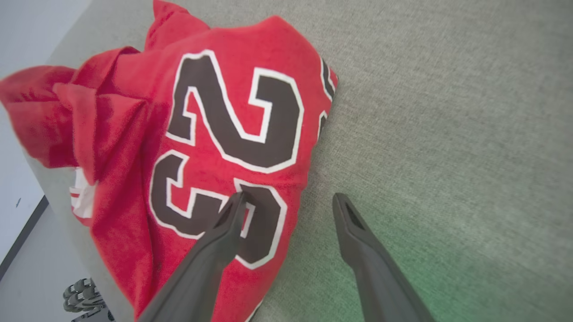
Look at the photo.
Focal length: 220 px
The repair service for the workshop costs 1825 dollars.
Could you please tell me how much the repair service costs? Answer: 1825 dollars
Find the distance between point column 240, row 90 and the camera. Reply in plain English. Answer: That's 9 centimetres.
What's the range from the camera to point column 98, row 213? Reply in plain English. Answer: Roughly 12 centimetres from the viewpoint.
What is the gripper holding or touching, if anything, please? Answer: The gripper doesn't appear to be holding anything, though one finger overlaps the red fabric in view and may be touching it.
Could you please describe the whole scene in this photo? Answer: A crumpled red piece of clothing with black-and-white numbers lies on a plain grey-green surface. Two dark gripper fingers reach in from the bottom of the view. Part of a pale area and a small dark, coiled-looking object can be seen on the left.
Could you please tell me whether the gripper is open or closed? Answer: It is open.
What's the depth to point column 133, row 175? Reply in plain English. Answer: Looks like 13 centimetres.
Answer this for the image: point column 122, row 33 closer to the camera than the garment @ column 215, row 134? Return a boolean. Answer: False
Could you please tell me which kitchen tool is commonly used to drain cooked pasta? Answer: A colander
